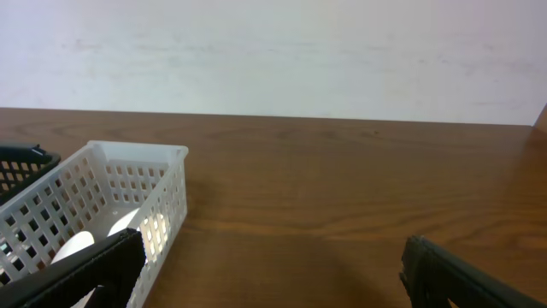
Input: Tell me the gap between the fingertips and the black basket near (x=27, y=162). Roughly is fine. Reply in plain English.
Output: Something like 346 millimeters.
Input: In this picture, the white basket near (x=120, y=176) is left of the gripper or right? Reply in plain English.
Output: Left.
Input: Need depth of the white basket near (x=120, y=176) from the camera. Roughly is fine. Reply in plain English.
Output: Estimated at 333 millimeters.
